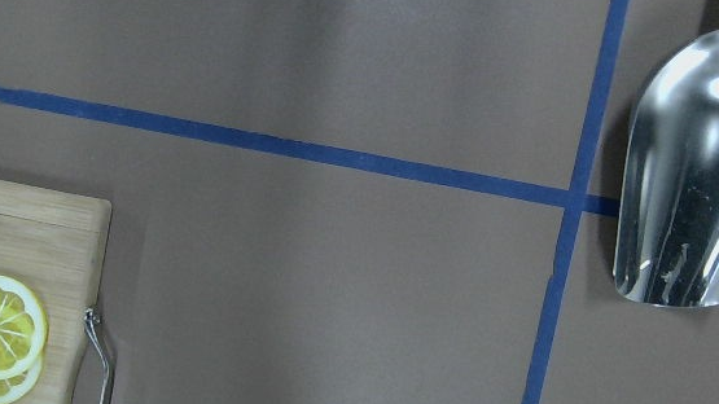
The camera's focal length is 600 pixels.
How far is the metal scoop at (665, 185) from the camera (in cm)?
32.4
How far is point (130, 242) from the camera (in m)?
0.351
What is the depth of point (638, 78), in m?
0.334
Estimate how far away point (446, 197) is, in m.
0.343
